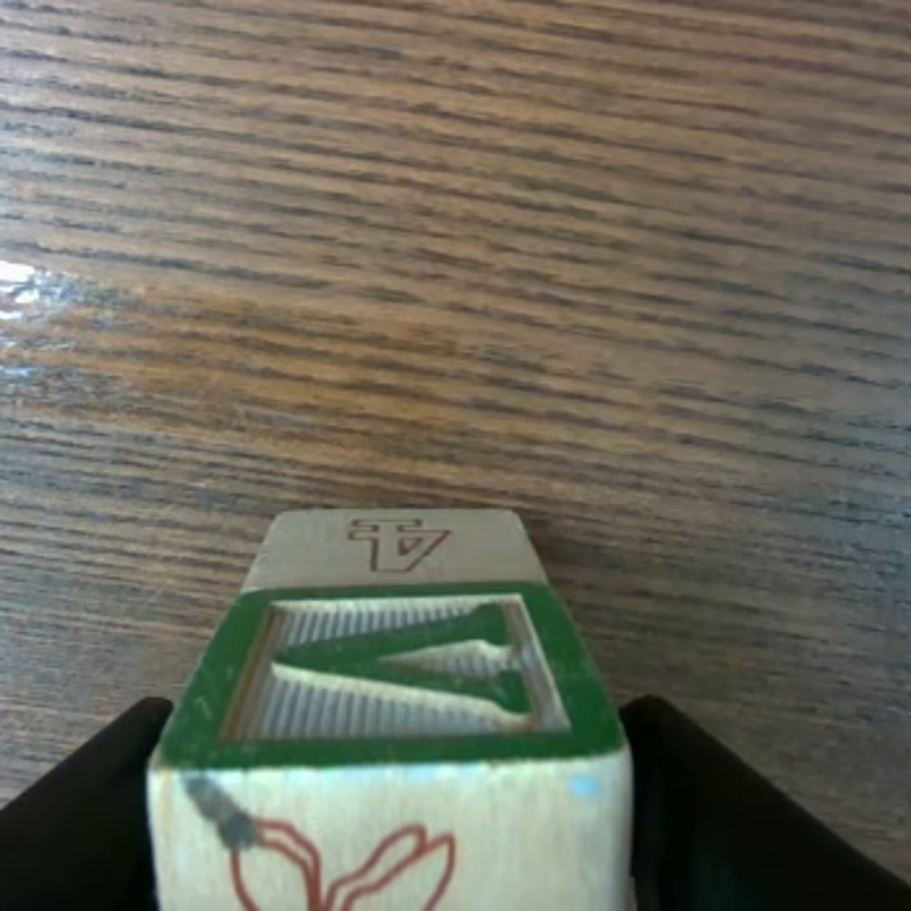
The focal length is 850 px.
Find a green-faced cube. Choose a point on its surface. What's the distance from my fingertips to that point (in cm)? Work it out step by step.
Where the fingertips would meet: at (400, 742), depth ≈ 9.5 cm
Green-faced cube: at (392, 771), depth ≈ 6.4 cm
Forward = object depth − fingertip depth = 6.4 − 9.5 = -3.1 cm
Right of the fingertips ≈ 0.0 cm
Down from the fingertips ≈ -0.9 cm
Total distance = √(forward² + right² + down²) = √((-3.1)² + 0.0² + (-0.9)²) = 3.2 cm
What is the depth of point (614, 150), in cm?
10.1
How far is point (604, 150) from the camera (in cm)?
10.1
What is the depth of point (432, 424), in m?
0.108
